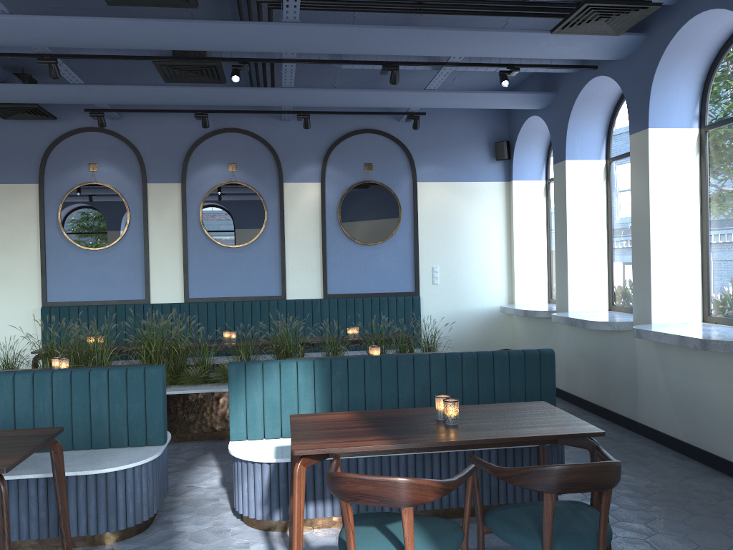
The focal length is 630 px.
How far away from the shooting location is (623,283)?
681 cm

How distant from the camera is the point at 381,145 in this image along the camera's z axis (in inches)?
334

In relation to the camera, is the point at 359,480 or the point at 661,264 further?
the point at 661,264

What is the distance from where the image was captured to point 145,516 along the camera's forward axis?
3739mm

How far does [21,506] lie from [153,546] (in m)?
0.75

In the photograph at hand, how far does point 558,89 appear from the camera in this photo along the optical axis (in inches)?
281

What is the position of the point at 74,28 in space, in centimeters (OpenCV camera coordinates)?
(-223, -188, 484)

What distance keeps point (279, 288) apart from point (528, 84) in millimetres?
4101

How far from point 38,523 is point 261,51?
152 inches

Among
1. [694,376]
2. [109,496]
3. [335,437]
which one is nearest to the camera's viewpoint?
[335,437]

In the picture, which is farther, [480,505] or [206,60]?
[206,60]

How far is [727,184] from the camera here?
17.1 ft

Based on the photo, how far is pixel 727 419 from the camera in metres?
4.55

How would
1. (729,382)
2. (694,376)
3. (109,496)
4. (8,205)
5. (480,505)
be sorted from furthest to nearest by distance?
(8,205) > (694,376) > (729,382) > (109,496) > (480,505)

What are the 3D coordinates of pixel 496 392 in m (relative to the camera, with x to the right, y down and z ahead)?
(0.88, 0.79, 4.28)

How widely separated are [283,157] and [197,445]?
4072mm

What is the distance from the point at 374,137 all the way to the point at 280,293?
2.42 m

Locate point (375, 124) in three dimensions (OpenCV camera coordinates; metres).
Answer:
(0.12, -2.00, 8.46)

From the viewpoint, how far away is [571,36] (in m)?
5.33

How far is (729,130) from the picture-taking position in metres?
5.17

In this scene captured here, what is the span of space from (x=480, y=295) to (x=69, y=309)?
5.32 m

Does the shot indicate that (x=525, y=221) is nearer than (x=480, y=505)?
No

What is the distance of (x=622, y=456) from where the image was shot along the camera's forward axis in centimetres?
503
